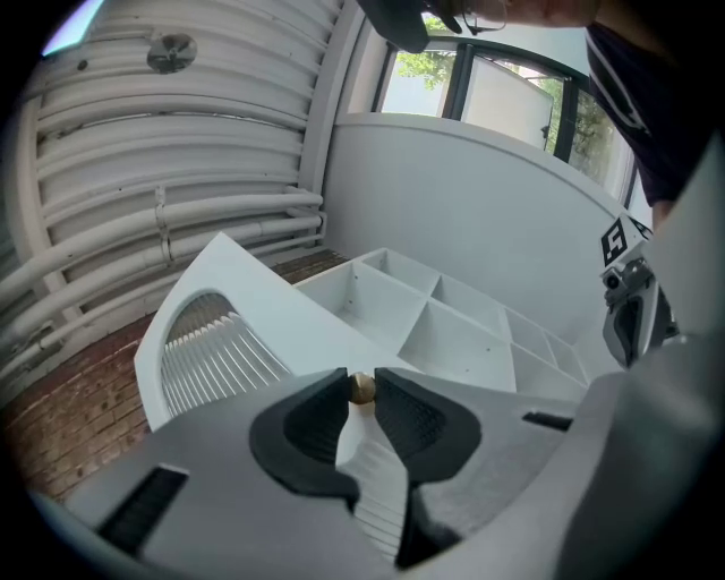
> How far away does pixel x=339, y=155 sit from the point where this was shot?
112.5 cm
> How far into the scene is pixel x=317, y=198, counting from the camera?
108.8 cm
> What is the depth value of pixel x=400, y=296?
60.3 cm
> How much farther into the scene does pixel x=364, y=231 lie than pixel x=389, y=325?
58.9 cm
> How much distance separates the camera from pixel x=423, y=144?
81.6 cm
